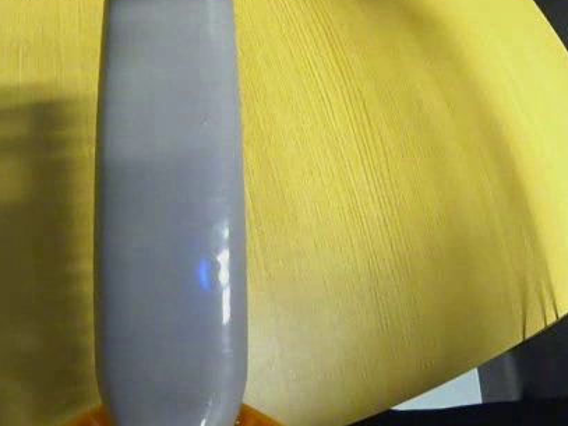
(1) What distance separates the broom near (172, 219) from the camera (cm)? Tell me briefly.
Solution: In camera coordinates, the broom near (172, 219) has a depth of 9.7 cm.
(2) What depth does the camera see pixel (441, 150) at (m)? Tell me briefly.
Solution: From where the picture was taken, pixel (441, 150) is about 0.273 m away.
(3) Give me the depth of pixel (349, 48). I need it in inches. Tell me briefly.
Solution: Along the camera's viewing axis, pixel (349, 48) is 10.2 in out.
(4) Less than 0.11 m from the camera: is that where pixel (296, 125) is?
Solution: no
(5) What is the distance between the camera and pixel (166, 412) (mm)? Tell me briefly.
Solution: Pixel (166, 412) has a depth from the camera of 90 mm.
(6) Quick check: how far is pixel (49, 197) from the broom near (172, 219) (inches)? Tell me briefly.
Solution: The vector from pixel (49, 197) to the broom near (172, 219) has a length of 3.6 in.
